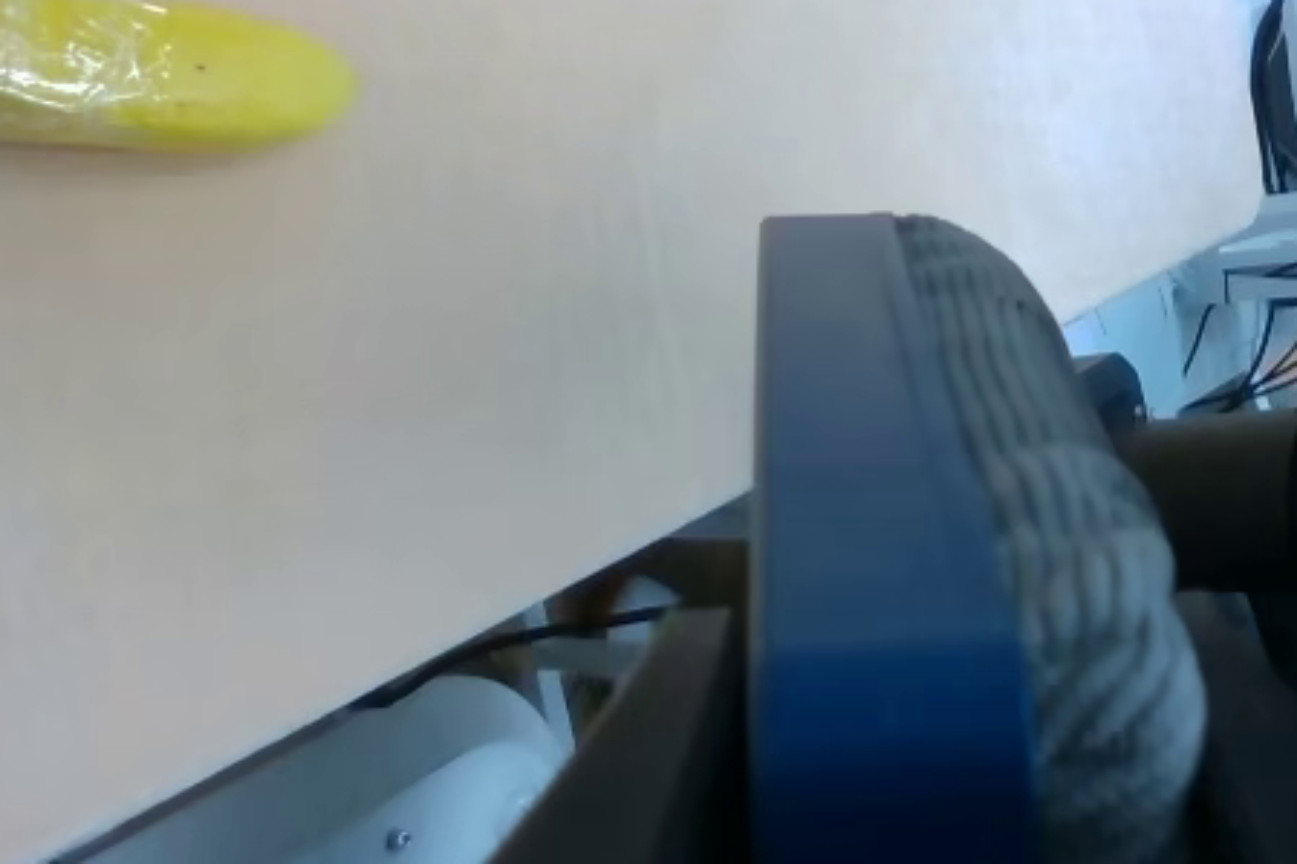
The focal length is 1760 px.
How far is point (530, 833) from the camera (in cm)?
8.8
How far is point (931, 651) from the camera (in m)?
0.086
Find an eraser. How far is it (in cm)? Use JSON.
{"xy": [908, 576], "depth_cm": 9.2}
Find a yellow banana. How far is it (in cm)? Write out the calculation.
Location: (128, 85)
Endpoints: (129, 148), (159, 0)
Apparent span = sqrt((159 - 129)**2 + (148 - 0)**2) = 151 px
True span ~ 3.3 cm
Distance = focal length * true span / apparent span = 1760 * 3.3 / 151 = 38.5 cm
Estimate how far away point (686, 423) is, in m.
0.521
